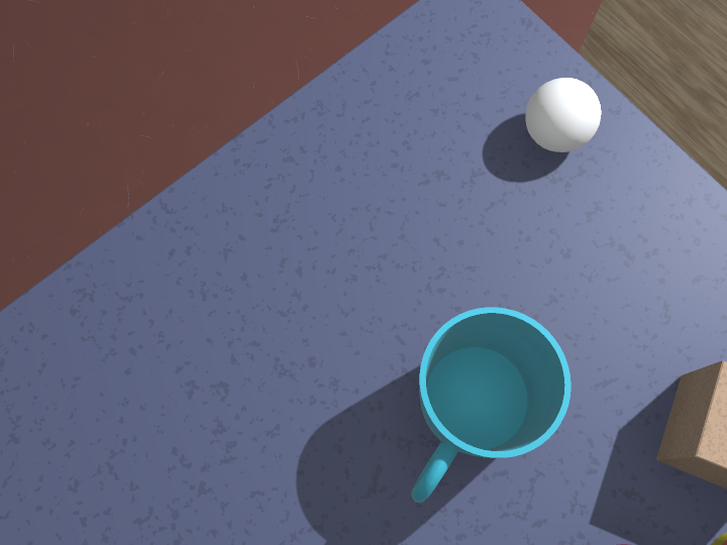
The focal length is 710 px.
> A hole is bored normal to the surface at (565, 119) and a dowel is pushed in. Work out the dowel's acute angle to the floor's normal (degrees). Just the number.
36
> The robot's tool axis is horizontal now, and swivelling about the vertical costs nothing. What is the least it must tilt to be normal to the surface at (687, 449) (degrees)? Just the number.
0
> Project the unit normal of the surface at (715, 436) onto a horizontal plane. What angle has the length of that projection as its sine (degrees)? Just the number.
0
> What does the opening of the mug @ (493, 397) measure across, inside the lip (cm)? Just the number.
8
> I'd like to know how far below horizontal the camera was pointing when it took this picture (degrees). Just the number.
73
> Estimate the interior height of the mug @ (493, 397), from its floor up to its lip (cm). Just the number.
9
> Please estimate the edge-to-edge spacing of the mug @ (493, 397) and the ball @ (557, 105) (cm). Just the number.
15
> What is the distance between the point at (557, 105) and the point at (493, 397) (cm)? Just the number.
22
